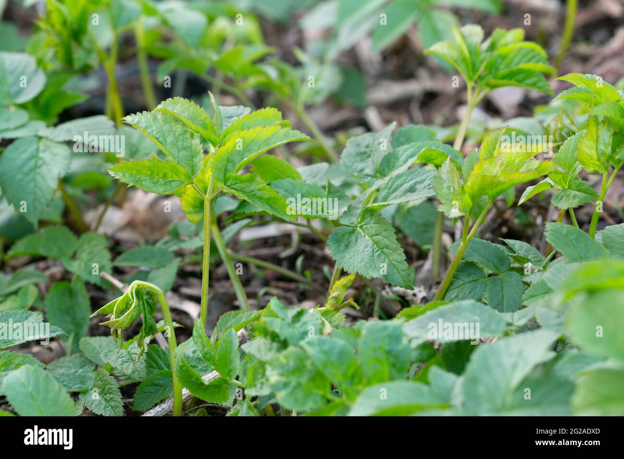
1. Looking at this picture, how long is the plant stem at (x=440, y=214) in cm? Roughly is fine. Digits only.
15
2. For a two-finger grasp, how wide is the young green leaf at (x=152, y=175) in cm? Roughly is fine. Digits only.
2
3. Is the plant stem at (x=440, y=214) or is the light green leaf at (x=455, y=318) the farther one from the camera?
plant stem
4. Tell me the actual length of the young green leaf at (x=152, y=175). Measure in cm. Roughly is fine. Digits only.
5
